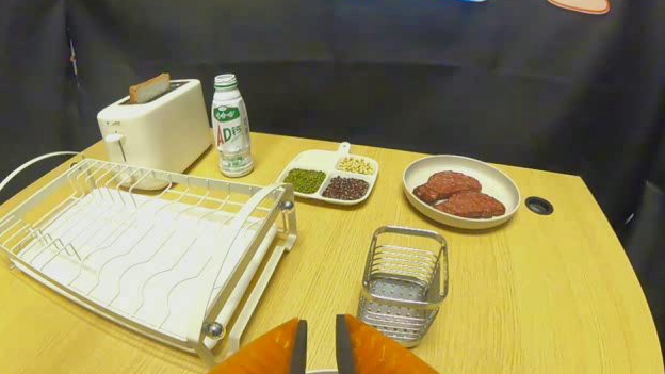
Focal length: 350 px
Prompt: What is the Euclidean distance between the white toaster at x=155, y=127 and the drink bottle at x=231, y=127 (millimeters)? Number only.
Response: 131

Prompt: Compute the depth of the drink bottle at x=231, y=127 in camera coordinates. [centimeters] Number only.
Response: 56.3

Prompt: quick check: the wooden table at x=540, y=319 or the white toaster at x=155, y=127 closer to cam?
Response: wooden table

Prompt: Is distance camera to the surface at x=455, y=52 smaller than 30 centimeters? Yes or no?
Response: No

